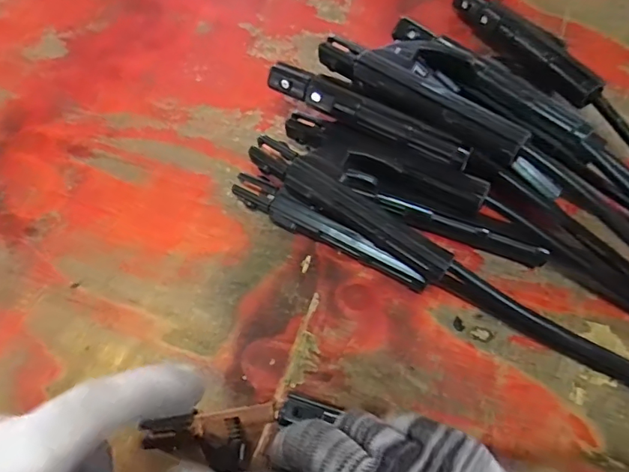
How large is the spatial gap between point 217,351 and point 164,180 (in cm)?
18.5

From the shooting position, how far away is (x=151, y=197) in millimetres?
476

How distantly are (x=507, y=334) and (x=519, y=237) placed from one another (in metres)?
0.08

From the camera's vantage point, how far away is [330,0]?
60.4 centimetres

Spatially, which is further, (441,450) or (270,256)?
(270,256)

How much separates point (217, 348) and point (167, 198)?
160 mm

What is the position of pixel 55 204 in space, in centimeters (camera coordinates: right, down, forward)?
(-25.9, -3.1, 47.7)

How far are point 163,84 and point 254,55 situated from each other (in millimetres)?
108

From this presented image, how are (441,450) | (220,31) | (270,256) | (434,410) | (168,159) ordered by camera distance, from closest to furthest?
(441,450) < (434,410) < (270,256) < (168,159) < (220,31)

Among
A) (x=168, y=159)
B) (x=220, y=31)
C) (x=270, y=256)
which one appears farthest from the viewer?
(x=220, y=31)

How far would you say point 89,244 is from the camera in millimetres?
457

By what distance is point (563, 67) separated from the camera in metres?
0.49

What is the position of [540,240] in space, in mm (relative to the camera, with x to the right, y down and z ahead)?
(194, 4, 429)

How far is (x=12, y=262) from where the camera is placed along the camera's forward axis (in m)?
0.45

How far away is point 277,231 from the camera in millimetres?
463

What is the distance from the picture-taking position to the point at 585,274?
1.450 feet

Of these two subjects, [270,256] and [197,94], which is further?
[197,94]

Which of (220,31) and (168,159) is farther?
(220,31)

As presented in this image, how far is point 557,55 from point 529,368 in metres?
0.31

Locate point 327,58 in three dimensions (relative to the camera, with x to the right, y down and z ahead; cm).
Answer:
(1.2, -15.9, 44.2)

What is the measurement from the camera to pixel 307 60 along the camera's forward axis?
0.56 m

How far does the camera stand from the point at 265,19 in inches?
23.22

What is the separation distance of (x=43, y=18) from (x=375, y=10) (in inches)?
16.12
